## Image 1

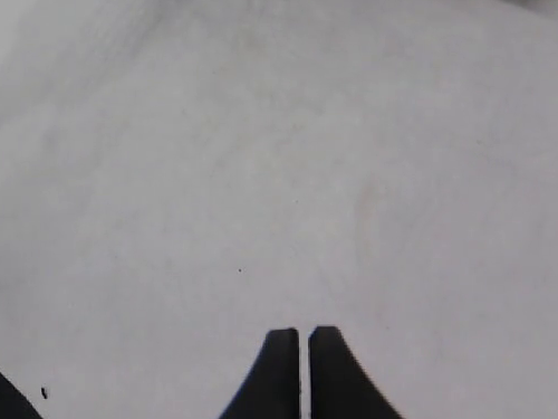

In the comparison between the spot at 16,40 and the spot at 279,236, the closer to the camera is the spot at 279,236.
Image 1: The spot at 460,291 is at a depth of 313 millimetres.
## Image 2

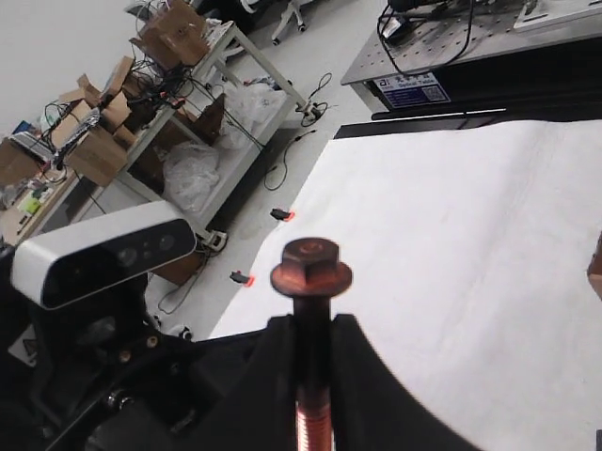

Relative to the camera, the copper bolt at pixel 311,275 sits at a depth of 99 millimetres.
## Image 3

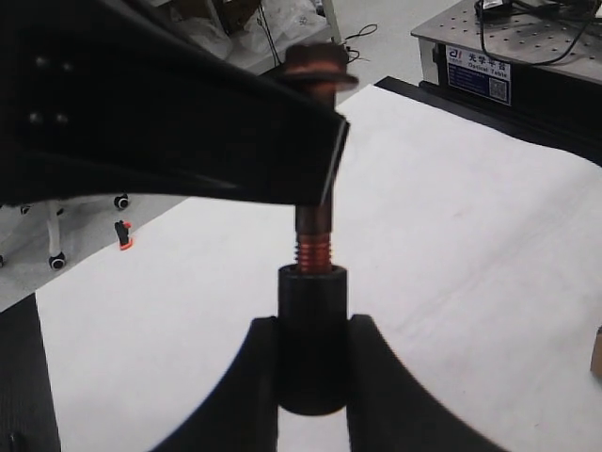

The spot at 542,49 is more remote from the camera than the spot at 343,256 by 85 millimetres.
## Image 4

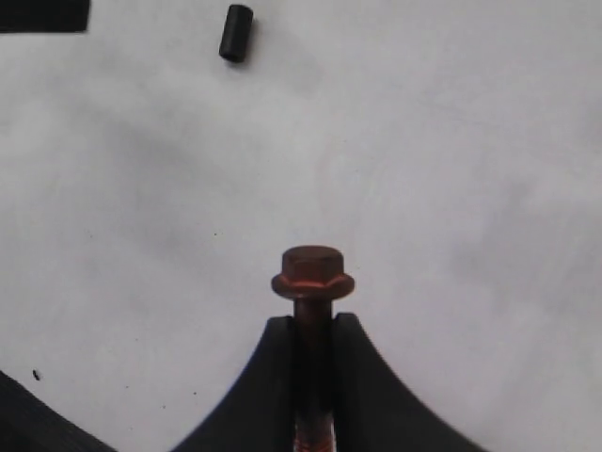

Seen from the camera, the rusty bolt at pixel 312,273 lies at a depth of 107 millimetres.
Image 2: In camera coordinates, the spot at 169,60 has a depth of 2351 millimetres.
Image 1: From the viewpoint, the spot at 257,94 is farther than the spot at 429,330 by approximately 63 millimetres.
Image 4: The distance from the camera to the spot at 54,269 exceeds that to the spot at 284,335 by 246 millimetres.
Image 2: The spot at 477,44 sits 601 millimetres from the camera.
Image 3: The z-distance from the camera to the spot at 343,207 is 570 millimetres.
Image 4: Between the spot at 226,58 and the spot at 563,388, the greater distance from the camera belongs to the spot at 226,58.
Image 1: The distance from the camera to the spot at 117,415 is 373 millimetres.
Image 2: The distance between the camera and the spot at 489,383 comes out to 391 millimetres.
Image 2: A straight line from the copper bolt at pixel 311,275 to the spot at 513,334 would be 365 millimetres long.
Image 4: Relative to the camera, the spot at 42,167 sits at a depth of 358 millimetres.
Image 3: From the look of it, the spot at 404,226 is 515 millimetres from the camera.
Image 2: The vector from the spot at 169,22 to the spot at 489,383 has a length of 2211 millimetres.
